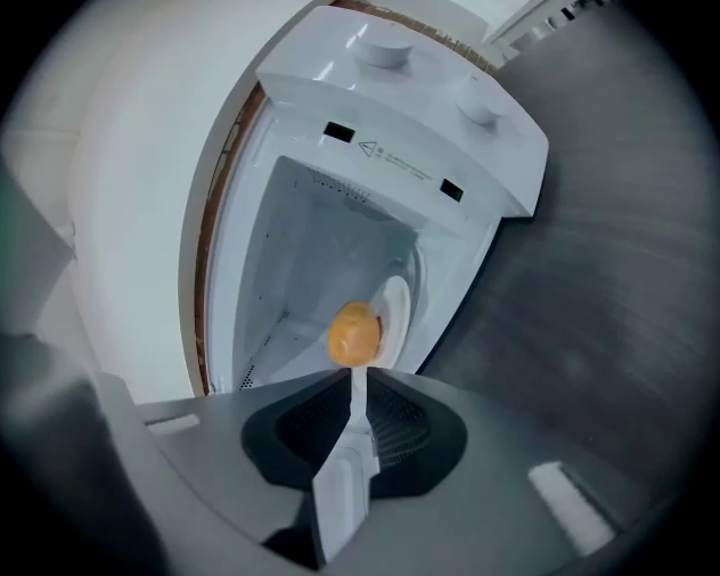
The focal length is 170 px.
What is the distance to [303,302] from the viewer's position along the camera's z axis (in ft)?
1.319

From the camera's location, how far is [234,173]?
0.101m

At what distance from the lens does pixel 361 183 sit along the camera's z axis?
4.77 inches

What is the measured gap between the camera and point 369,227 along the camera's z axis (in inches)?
13.08

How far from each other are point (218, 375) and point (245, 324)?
76 millimetres

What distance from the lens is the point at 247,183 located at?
0.106 metres

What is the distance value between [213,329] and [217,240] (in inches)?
3.55

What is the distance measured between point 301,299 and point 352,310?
23.0cm

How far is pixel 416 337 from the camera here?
0.179 metres

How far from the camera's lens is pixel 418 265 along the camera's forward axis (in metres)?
0.206

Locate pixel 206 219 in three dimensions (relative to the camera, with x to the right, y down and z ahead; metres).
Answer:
(-0.598, -0.267, 0.508)

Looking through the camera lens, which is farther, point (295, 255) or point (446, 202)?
point (295, 255)

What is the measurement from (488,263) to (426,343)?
0.370 feet

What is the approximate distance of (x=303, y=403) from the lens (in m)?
0.063

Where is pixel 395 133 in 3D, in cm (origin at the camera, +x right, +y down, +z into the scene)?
(2.6, -11.2, 9.7)

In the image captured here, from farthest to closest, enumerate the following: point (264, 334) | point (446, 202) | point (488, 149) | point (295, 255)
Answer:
1. point (295, 255)
2. point (264, 334)
3. point (446, 202)
4. point (488, 149)

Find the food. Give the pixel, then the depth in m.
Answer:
(353, 334), 0.192 m

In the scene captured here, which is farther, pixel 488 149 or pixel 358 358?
pixel 358 358
